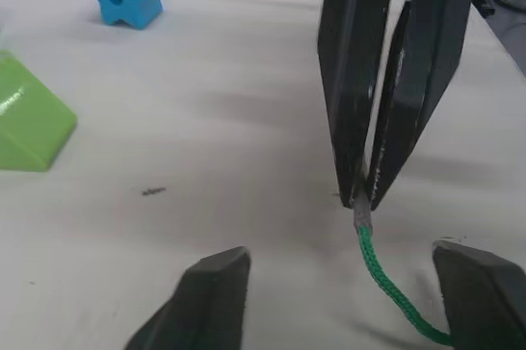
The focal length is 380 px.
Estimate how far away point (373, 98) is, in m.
0.09
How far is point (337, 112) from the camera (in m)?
0.09
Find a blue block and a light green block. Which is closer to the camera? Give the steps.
Blue block: at (136, 9), depth ≈ 19.5 cm
Light green block: at (37, 122), depth ≈ 12.8 cm
Compare the depths: 12.8 < 19.5
Closer: light green block
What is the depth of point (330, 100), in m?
0.09
